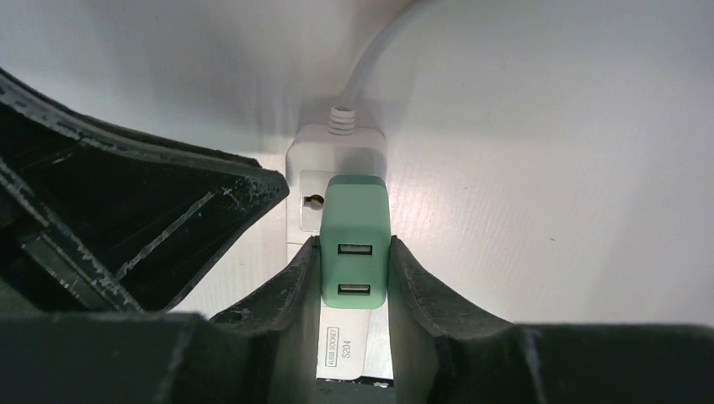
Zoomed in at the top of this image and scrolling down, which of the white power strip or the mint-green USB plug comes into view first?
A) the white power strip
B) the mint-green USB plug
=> A
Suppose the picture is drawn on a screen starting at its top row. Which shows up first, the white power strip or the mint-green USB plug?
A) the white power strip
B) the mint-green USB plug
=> A
